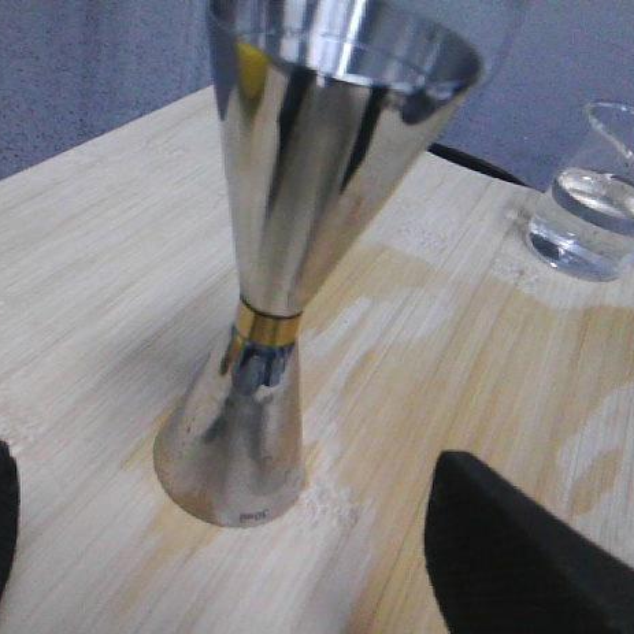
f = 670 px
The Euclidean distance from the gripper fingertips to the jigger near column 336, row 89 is 7 cm.
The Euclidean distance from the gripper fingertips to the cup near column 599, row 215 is 23 cm.
